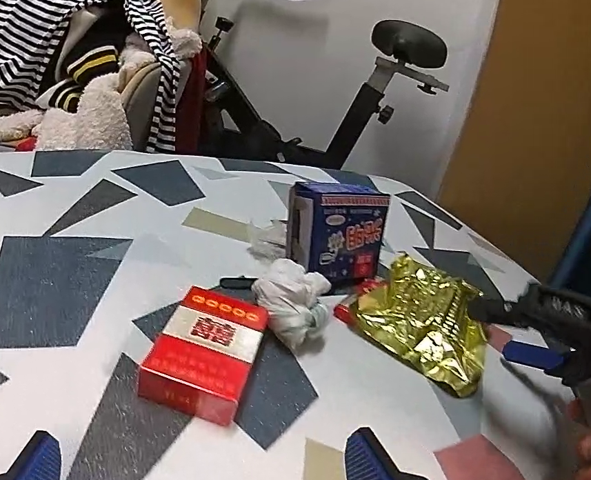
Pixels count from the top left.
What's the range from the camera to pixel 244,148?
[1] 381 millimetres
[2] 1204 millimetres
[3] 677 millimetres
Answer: 2
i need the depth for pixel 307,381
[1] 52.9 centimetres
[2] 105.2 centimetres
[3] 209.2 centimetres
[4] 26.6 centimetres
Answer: 4
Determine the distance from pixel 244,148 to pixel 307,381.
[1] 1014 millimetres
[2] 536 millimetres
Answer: 1
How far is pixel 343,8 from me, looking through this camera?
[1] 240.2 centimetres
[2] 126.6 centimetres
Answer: 2
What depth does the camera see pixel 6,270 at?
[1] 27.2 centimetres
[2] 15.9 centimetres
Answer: 1
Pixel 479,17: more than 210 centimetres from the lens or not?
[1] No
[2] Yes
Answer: 1
